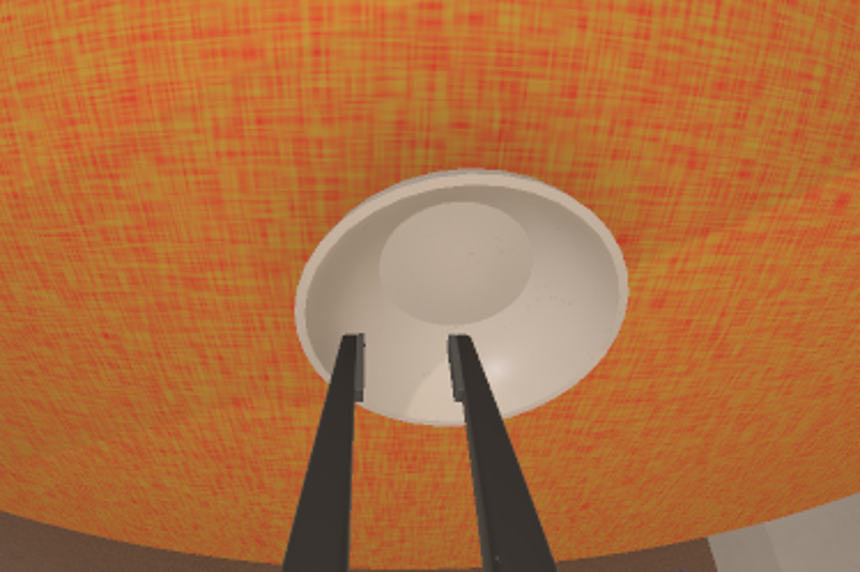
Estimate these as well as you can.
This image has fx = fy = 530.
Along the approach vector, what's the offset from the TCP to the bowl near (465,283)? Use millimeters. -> 21 millimeters
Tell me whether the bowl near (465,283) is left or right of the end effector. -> right
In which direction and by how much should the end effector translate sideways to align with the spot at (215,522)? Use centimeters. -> 12 centimeters to the left
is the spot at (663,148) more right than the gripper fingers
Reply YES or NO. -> YES
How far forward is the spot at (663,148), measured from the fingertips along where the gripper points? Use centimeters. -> 2 centimeters
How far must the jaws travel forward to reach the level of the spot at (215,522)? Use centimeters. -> 3 centimeters
